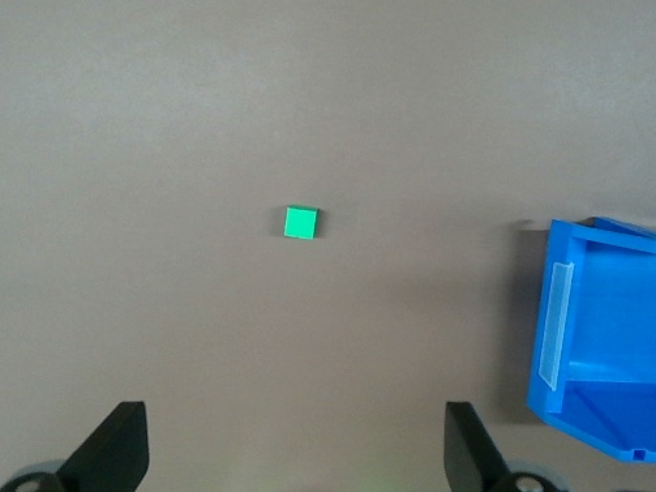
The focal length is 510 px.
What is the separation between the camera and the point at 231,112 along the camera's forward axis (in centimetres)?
62.1

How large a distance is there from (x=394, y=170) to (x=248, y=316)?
0.888ft

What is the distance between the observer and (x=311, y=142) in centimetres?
62.6

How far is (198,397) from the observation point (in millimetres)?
705

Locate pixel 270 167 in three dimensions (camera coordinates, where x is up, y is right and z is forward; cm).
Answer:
(9.8, -7.2, 63.4)

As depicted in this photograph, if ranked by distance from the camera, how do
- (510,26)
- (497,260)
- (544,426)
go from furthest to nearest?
(544,426) > (497,260) > (510,26)

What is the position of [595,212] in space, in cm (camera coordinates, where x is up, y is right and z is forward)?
(4.3, 33.6, 63.2)

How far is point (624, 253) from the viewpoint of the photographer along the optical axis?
0.646 meters

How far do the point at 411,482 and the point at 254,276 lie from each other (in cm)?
37.3

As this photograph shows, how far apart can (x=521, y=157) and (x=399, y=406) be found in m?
0.367

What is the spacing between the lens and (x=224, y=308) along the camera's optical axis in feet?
2.215

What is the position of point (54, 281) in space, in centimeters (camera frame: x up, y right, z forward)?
(-4.7, -36.8, 67.6)

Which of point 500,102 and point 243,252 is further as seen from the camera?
point 243,252

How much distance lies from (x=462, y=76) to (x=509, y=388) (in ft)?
1.359

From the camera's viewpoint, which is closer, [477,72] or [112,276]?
[477,72]

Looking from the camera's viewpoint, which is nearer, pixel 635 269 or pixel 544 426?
pixel 635 269

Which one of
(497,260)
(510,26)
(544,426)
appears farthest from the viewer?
(544,426)

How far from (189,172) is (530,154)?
0.425 meters

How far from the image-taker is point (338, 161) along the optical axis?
62.9 cm

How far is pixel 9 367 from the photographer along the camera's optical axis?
27.75 inches

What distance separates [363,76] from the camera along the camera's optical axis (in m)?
0.607

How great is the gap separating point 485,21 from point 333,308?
0.398m

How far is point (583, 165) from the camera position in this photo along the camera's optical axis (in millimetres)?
620
